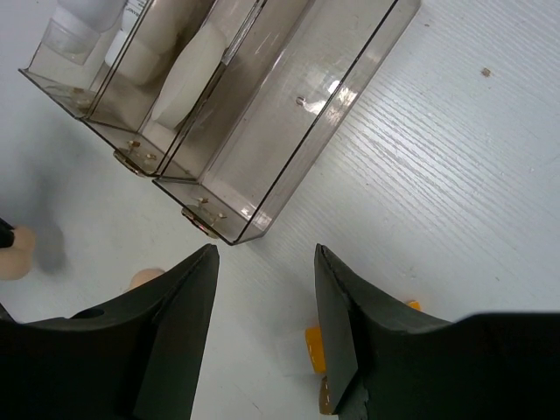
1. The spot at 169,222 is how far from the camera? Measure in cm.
That's 32.3 centimeters.
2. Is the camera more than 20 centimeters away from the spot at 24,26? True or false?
True.
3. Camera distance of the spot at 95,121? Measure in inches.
Close to 10.9 inches.
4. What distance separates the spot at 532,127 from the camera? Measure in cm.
It's about 23.5 centimeters away.
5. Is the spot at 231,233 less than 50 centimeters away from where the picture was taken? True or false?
True.
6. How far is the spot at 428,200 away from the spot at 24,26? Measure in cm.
Straight line: 45.0 centimeters.
